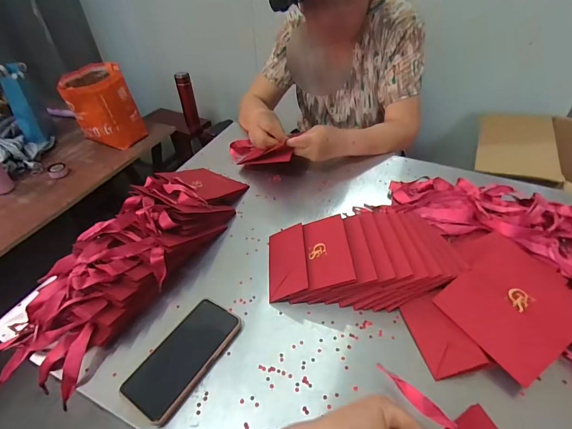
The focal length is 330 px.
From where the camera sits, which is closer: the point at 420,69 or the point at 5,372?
the point at 5,372

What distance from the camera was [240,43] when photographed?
1.734 metres

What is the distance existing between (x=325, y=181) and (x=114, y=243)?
43.2cm

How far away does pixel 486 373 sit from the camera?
0.428m

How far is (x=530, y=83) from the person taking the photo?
3.436 feet

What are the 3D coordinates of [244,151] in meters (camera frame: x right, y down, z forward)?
(-0.106, -0.160, 0.834)

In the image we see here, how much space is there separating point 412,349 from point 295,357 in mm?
163

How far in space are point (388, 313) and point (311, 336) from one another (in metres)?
0.123

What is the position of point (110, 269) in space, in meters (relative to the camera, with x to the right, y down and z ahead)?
(-0.262, 0.082, 0.494)

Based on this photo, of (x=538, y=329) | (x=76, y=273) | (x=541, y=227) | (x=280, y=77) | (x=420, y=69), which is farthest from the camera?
(x=280, y=77)

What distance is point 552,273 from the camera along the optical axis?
497 millimetres

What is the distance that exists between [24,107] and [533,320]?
5.907 feet

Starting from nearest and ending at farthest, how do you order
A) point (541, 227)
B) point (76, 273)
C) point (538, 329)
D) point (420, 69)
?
point (538, 329) < point (76, 273) < point (541, 227) < point (420, 69)

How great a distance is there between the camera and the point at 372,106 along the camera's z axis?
92.8 centimetres

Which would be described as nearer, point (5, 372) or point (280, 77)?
point (5, 372)

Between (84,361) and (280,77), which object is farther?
(280,77)

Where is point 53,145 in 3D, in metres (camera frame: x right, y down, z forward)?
(-1.006, -0.300, 1.425)

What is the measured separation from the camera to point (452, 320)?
0.457 metres

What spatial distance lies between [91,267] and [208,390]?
25.1 centimetres

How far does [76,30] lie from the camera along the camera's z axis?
1.738 meters

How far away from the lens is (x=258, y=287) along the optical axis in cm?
54.0

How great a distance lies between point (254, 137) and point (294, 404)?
52.2 cm

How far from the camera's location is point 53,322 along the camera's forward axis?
473 millimetres
